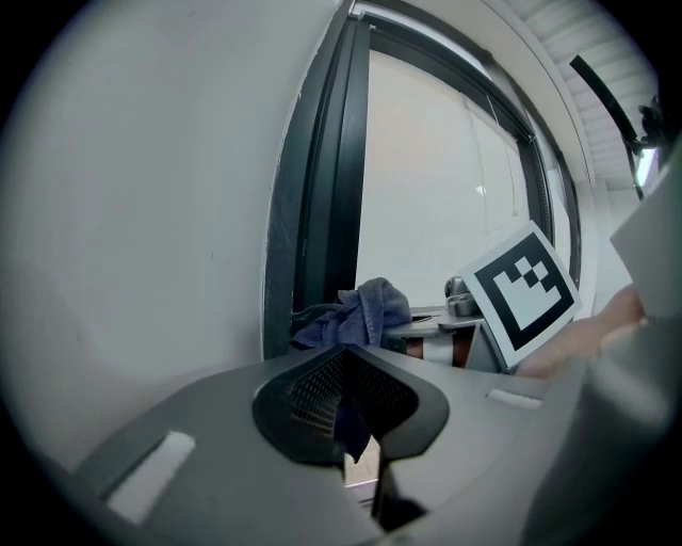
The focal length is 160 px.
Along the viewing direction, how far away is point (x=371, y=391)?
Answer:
Approx. 0.077 meters.
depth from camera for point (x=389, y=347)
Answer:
Approx. 0.115 meters.
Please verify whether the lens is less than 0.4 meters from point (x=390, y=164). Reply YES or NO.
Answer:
YES.
